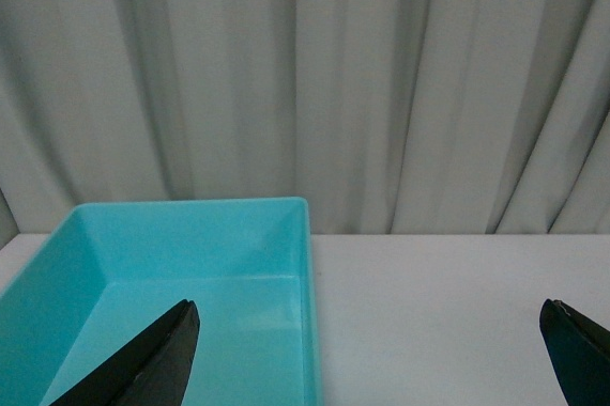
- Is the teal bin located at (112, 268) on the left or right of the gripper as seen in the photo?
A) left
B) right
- A
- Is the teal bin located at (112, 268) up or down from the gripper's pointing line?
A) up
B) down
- B
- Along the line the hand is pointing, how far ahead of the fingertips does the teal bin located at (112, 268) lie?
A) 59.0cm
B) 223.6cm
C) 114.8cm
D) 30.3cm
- D
